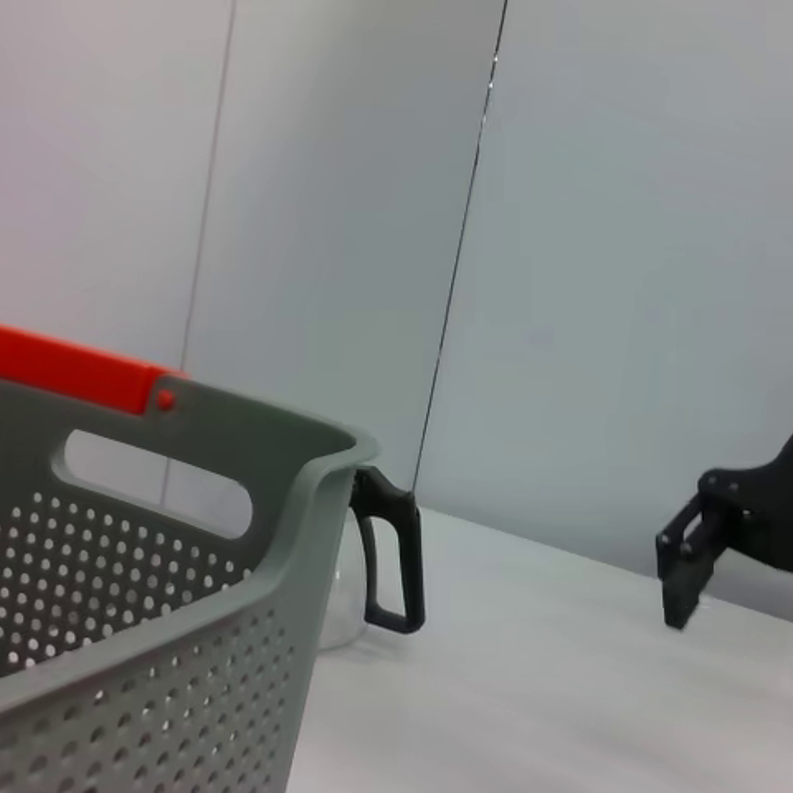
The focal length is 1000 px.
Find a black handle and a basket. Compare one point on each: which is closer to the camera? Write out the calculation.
Black handle: at (377, 499), depth ~ 64.2 cm
Basket: at (113, 648), depth ~ 26.1 cm
Compare the depths: 26.1 < 64.2
Closer: basket
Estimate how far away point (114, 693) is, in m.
0.27
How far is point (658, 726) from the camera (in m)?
0.64
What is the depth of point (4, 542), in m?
0.49
